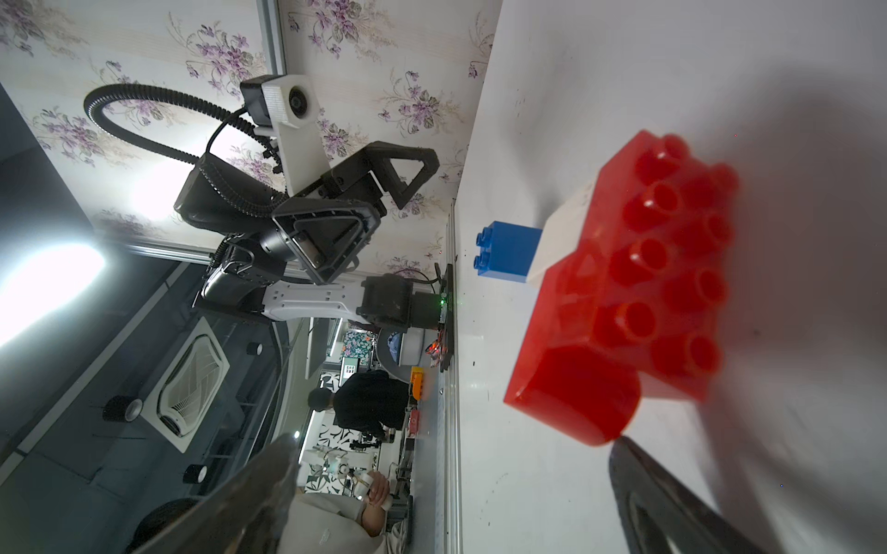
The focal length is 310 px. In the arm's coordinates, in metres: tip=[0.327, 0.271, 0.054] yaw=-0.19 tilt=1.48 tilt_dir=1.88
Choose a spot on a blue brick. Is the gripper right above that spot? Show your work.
Blue brick: at (509, 252)
Going straight down, the gripper lands at: (645, 460)
Offset right in the image ≈ -0.038 m
Offset up in the image ≈ 0.110 m
Image right, in the arm's axes = (cos(yaw), sin(yaw)) = (cos(-0.19), sin(-0.19)) = (0.982, -0.189)
Image up, in the arm's axes = (-sin(yaw), cos(yaw)) = (0.189, 0.982)
Move = offset right * image right + offset up * image up = -0.038 * (0.982, -0.189) + 0.110 * (0.189, 0.982) = (-0.017, 0.115) m
Target = tip + move = (0.327, 0.271) + (-0.017, 0.115) = (0.310, 0.386) m
Distance to move = sqrt((-0.017)^2 + 0.115^2) = 0.116 m
Lined up (within 0.02 m)? 0.116 >= 0.02, so no
